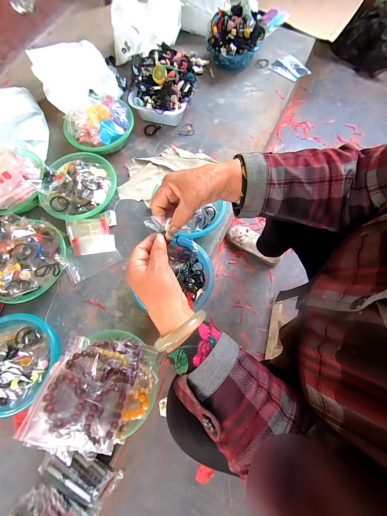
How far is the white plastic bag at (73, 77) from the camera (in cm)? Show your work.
Edges: (45, 95), (115, 75)
Physical size ≈ 28.5 cm
Size in the image = √((115 − 45)² + (95 − 75)²) = 73 px
Focal length ≈ 190 px
Depth = focal length × physical size ÷ size in the image = 190 × 28.5 ÷ 73 = 74.2 cm
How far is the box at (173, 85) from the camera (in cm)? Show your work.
Edges: (177, 51), (142, 120)
Physical size ≈ 28.7 cm
Size in the image = √((177 − 142)² + (120 − 51)²) = 77 px
Depth = focal length × physical size ÷ size in the image = 190 × 28.7 ÷ 77 = 70.8 cm
